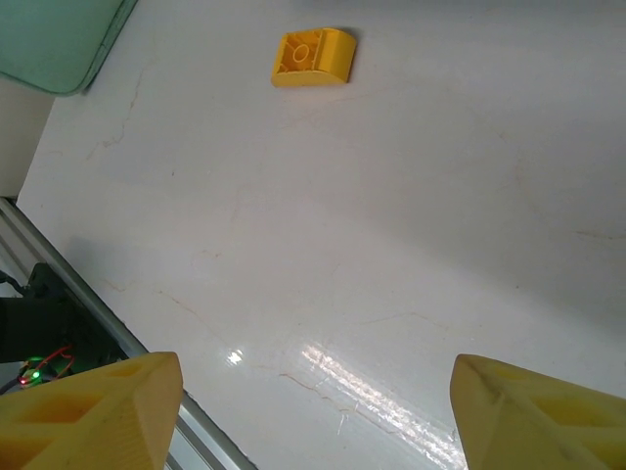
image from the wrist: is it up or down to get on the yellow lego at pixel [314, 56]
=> The answer is up.
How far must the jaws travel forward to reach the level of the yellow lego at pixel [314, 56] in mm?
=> I'd say 224mm.
